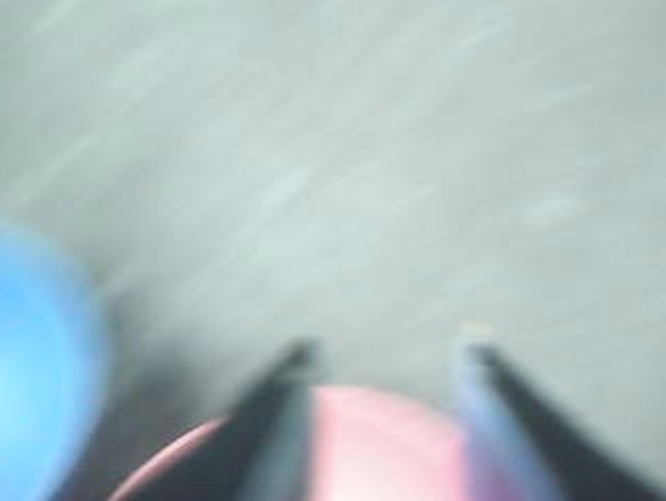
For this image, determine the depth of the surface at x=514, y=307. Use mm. 455
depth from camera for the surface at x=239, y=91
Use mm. 535
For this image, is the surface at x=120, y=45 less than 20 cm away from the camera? No.
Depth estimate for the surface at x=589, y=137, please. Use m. 0.524
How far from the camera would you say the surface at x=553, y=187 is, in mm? 500
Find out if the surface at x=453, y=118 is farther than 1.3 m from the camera No.
